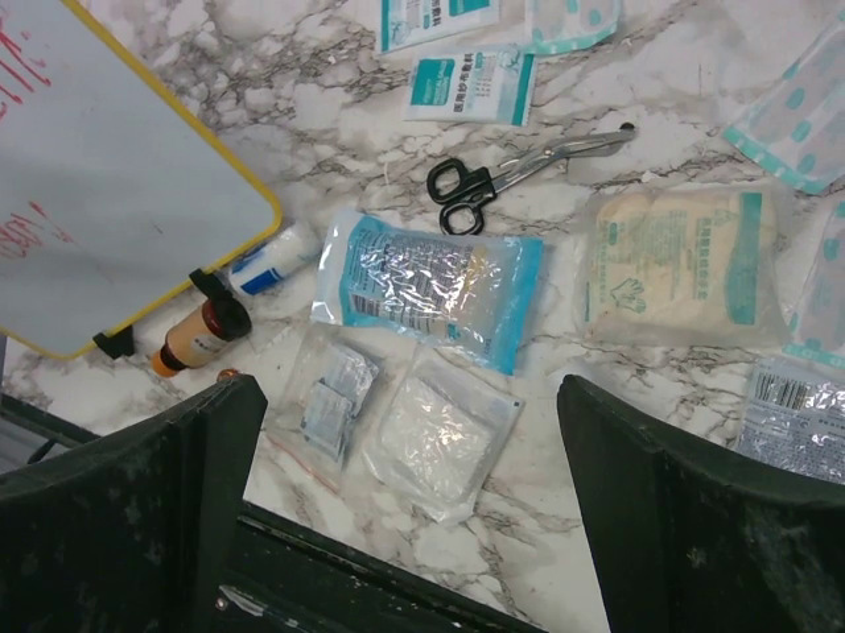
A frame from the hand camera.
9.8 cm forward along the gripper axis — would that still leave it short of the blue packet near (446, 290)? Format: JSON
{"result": true}

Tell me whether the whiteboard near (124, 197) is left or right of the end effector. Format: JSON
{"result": "left"}

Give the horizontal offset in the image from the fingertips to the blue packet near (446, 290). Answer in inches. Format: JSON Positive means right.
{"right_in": 0.8}

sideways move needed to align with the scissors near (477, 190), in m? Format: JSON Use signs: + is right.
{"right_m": 0.043}

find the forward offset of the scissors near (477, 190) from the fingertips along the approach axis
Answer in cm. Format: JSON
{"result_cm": 23.0}

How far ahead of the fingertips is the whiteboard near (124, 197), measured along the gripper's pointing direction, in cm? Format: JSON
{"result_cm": 25.6}

